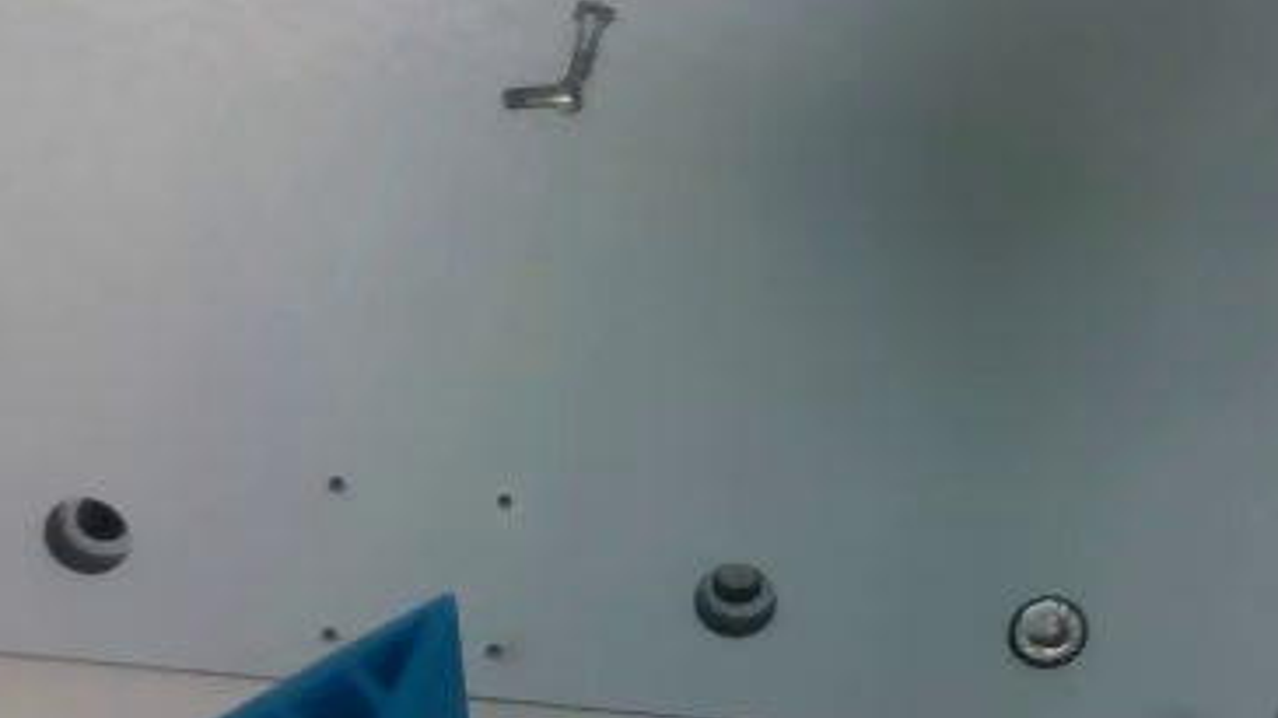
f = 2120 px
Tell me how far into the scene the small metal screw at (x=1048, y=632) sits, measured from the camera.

47 cm.

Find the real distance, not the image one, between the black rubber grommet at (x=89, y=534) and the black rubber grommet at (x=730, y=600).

14 cm.

